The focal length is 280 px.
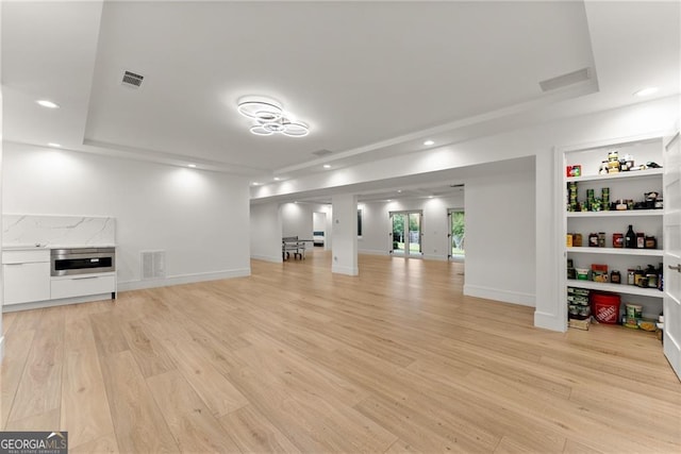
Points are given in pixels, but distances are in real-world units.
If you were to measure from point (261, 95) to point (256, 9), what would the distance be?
127 centimetres

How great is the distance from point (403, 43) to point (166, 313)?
4706 mm

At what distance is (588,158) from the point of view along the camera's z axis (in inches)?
144

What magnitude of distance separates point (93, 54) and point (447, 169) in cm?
461

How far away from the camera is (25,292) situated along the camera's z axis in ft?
14.0

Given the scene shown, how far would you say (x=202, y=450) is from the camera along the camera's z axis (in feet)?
5.30

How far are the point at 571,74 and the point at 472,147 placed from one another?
1.70 meters

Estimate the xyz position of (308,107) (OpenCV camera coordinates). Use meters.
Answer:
(-0.41, -1.52, 3.51)

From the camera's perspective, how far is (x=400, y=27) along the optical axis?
6.84ft

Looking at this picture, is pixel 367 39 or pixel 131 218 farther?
pixel 131 218

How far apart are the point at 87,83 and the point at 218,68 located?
1.30 metres

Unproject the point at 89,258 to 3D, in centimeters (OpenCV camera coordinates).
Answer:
(-442, 56, 487)

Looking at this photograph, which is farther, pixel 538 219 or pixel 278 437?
pixel 538 219

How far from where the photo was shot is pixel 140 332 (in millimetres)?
3438

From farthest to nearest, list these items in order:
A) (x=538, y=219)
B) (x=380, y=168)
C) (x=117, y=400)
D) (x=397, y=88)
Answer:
(x=380, y=168), (x=538, y=219), (x=397, y=88), (x=117, y=400)

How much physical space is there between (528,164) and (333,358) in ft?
13.3

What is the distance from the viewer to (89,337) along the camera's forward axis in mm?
3271

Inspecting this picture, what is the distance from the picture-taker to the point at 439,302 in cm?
486

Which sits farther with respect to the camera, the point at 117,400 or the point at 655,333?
the point at 655,333

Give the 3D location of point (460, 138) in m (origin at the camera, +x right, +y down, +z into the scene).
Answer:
(1.88, -1.39, 4.34)

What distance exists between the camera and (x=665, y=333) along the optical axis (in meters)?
2.81

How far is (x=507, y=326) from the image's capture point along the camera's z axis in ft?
12.0

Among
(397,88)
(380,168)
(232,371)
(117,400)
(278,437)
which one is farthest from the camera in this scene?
(380,168)
